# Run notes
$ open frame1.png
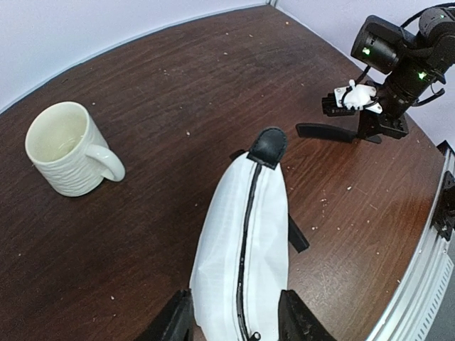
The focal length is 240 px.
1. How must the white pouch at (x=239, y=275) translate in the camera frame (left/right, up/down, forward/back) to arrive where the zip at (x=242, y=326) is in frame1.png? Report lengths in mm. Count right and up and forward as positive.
[3, -41, -22]
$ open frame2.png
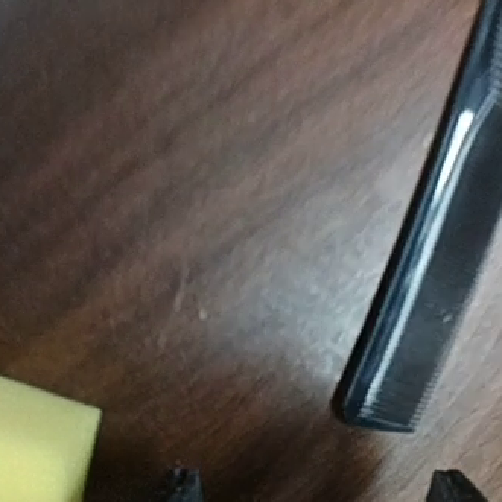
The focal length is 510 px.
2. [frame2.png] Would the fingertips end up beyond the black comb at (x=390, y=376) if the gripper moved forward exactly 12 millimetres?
nope
